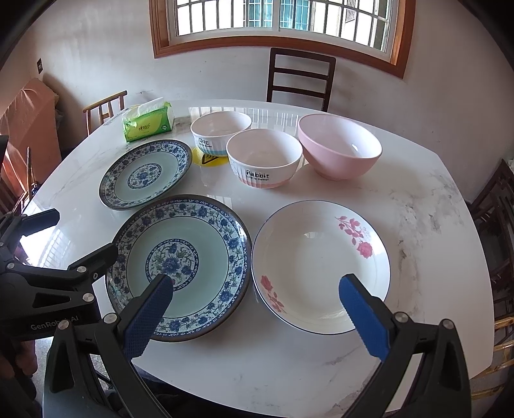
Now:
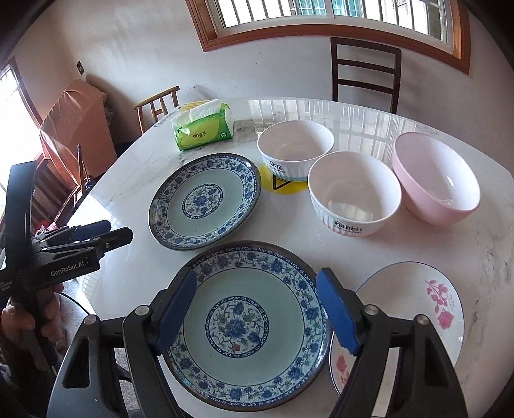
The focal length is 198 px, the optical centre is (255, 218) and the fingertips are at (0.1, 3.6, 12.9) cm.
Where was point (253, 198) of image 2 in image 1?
[185, 168]
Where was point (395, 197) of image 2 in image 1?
[296, 152]
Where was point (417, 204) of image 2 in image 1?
[320, 160]
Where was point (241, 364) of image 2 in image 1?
[177, 297]
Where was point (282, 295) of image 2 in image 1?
[208, 233]
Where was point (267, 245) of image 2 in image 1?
[195, 196]
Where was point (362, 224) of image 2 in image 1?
[267, 170]
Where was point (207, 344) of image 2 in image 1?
[147, 283]
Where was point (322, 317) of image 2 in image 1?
[242, 244]
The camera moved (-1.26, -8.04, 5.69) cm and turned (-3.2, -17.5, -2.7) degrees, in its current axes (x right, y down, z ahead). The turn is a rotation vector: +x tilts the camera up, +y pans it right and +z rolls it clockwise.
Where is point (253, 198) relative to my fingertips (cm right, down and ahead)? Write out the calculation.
Same point in image 1: (185, 168)
Lens distortion: too large to triangulate
Estimated depth ~ 27.6 cm
Right of the camera = (x - centre x) * depth / focal length = (253 - 255) * 27.6 / 198 = -0.3 cm
Down from the camera = (y - centre y) * depth / focal length = (198 - 218) * 27.6 / 198 = -2.8 cm
Offset = (right, down, depth) - fingertips = (-0.3, -2.8, 27.6) - (0.1, 3.6, 12.9) = (-0.4, -6.4, 14.7) cm
Would the fingertips close on that exact spot? no
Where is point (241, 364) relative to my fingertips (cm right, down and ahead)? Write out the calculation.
Same point in image 1: (177, 297)
Lens distortion: too large to triangulate
Estimated depth ~ 16.9 cm
Right of the camera ~ -1.5 cm
Down from the camera ~ 15.6 cm
Offset = (right, down, depth) - fingertips = (-1.5, 15.6, 16.9) - (0.1, 3.6, 12.9) = (-1.6, 12.0, 4.0) cm
Would the fingertips close on that exact spot? no
